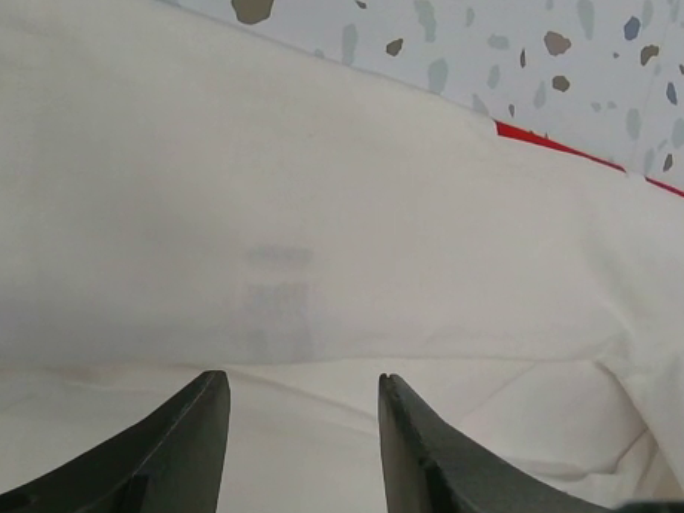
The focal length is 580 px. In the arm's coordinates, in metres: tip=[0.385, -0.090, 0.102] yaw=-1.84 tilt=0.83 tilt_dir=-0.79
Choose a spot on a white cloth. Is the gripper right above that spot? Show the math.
White cloth: pixel (153, 186)
Going straight down, the gripper lands at: (196, 319)
Offset right in the picture ≈ -0.015 m
Offset up in the picture ≈ 0.052 m
Picture right, in the arm's axes = (cos(yaw), sin(yaw)) = (cos(-1.84), sin(-1.84)) = (-0.266, -0.964)
Picture up, in the arm's axes = (-sin(yaw), cos(yaw)) = (0.964, -0.266)
Move = offset right × picture right + offset up × picture up = -0.015 × (-0.266, -0.964) + 0.052 × (0.964, -0.266) = (0.054, 0.001) m
Target = tip + move = (0.385, -0.090) + (0.054, 0.001) = (0.439, -0.089) m
Distance to move = √(0.054² + 0.001²) = 0.054 m
Lined up (within 0.02 m)? 0.054 ≥ 0.02, so no
